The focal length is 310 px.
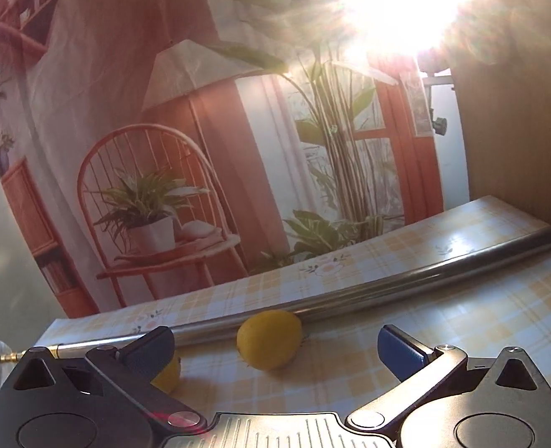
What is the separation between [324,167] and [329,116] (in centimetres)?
11.2

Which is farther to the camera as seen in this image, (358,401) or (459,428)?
(358,401)

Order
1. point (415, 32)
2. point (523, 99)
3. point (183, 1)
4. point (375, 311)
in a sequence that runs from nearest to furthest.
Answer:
1. point (375, 311)
2. point (523, 99)
3. point (183, 1)
4. point (415, 32)

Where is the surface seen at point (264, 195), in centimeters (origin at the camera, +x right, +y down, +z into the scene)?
(-2.5, -6.4, 71.3)

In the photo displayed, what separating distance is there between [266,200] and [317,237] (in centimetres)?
14.7

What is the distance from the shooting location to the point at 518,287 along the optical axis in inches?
9.69

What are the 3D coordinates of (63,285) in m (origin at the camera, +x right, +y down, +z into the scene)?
(-0.704, 0.184, 0.848)

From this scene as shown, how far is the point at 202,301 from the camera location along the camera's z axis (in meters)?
0.44

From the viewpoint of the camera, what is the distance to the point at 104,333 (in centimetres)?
43.3

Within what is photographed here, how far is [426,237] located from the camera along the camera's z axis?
0.41 m

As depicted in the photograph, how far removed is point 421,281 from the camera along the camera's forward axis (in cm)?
29.1

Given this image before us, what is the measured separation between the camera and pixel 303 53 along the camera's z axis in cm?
57.9

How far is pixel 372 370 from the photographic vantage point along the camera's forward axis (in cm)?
23.3

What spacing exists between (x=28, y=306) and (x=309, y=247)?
1.16 m

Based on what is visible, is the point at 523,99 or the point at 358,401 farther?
the point at 523,99

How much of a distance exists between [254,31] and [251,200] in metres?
0.39

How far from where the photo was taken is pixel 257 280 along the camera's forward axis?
0.45 m

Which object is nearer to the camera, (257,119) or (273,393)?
(273,393)

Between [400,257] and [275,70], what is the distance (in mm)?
454

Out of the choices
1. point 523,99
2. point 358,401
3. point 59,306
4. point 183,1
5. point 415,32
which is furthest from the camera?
point 59,306

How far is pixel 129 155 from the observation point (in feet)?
2.26

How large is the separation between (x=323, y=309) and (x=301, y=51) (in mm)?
523

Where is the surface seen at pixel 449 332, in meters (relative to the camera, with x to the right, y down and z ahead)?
(0.157, 0.094, 0.236)
